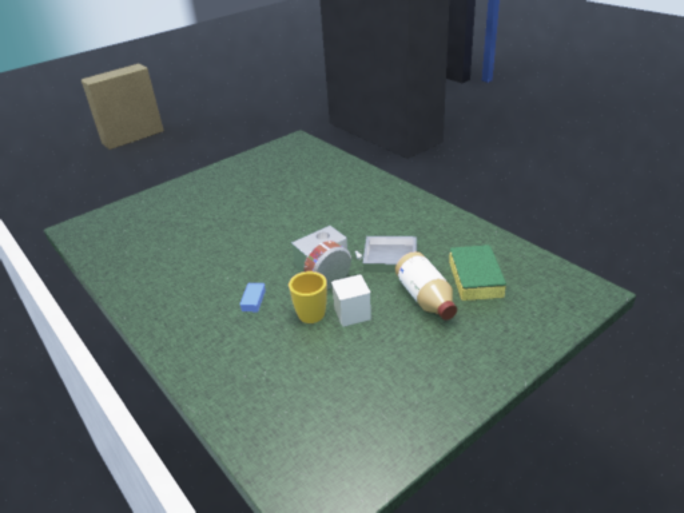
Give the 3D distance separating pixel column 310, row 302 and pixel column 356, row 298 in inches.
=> 2.9
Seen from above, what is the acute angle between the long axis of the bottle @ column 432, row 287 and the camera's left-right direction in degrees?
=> 68
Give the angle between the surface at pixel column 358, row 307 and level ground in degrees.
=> 90
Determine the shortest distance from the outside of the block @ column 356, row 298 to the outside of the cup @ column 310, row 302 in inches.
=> 0.4
